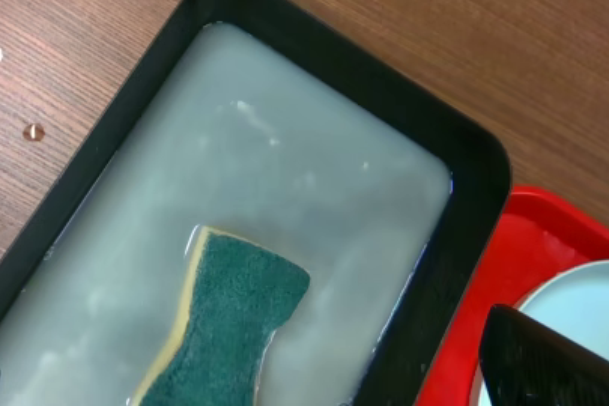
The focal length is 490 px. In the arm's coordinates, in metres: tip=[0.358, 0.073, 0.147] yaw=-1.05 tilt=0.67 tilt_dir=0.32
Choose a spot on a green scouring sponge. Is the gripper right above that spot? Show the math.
Green scouring sponge: pixel (245, 286)
Spot straight below the gripper: (192, 290)
Error right in the picture ≈ 0.024 m
Error up in the picture ≈ 0.002 m
Picture right, in the arm's axes = (cos(yaw), sin(yaw)) = (cos(-1.05), sin(-1.05)) = (0.498, -0.867)
Picture up, in the arm's axes = (-sin(yaw), cos(yaw)) = (0.867, 0.498)
Move = error right × picture right + error up × picture up = 0.024 × (0.498, -0.867) + 0.002 × (0.867, 0.498) = (0.014, -0.020) m
Target = tip + move = (0.358, 0.073) + (0.014, -0.020) = (0.372, 0.053) m
Distance to move = √(0.014² + (-0.020)²) = 0.024 m
Lined up (within 0.02 m)? 0.024 ≥ 0.02, so no
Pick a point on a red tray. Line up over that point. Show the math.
Red tray: pixel (549, 239)
Spot straight below the gripper: (192, 290)
Error right in the picture ≈ 0.210 m
Error up in the picture ≈ 0.026 m
Picture right, in the arm's axes = (cos(yaw), sin(yaw)) = (cos(-1.05), sin(-1.05)) = (0.498, -0.867)
Picture up, in the arm's axes = (-sin(yaw), cos(yaw)) = (0.867, 0.498)
Move = error right × picture right + error up × picture up = 0.210 × (0.498, -0.867) + 0.026 × (0.867, 0.498) = (0.127, -0.169) m
Target = tip + move = (0.358, 0.073) + (0.127, -0.169) = (0.485, -0.096) m
Distance to move = √(0.127² + (-0.169)²) = 0.211 m
Lined up already (within 0.02 m)? 0.211 ≥ 0.02, so no
